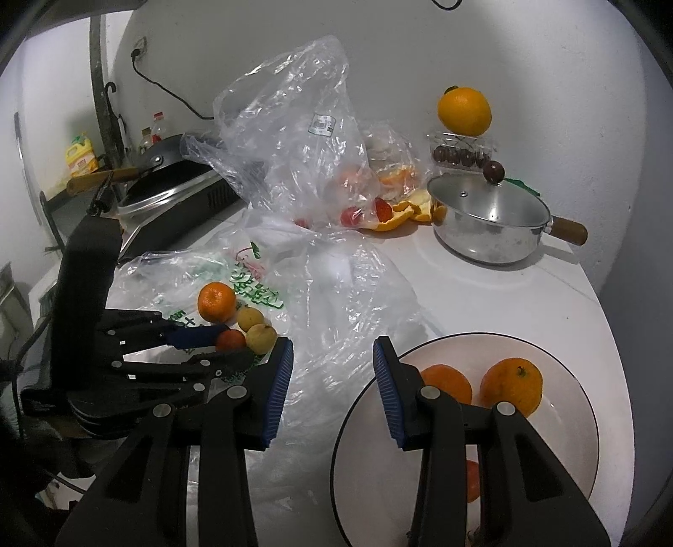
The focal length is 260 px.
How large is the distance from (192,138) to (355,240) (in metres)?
0.441

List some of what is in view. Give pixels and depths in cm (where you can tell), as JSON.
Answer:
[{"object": "big orange", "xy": [465, 110], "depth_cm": 30.9}, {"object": "white plate", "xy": [564, 425]}, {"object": "pan", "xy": [168, 152], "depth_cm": 43.4}, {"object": "crumpled clear bag", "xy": [294, 147]}, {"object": "lidded steel pot", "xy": [488, 219]}]

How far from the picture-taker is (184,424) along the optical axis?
5.7 cm

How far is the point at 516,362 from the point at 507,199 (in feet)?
0.784

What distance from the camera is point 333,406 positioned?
159 millimetres

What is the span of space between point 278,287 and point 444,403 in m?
0.200

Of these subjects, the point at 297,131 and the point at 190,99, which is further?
the point at 190,99

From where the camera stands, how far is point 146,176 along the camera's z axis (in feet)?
1.374

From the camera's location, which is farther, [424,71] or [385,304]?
[424,71]

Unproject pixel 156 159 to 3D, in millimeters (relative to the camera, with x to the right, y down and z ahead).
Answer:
(-374, -247, 419)

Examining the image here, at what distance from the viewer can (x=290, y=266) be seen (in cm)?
24.6

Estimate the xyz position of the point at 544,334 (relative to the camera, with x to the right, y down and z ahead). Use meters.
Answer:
(0.201, 0.055, 0.180)

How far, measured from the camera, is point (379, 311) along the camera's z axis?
0.162 m

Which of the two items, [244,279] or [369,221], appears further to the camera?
[369,221]

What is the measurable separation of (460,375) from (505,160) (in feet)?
1.716

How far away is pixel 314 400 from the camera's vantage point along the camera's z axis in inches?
6.49

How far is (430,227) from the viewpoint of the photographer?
13.49 inches

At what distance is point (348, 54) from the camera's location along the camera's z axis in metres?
0.406
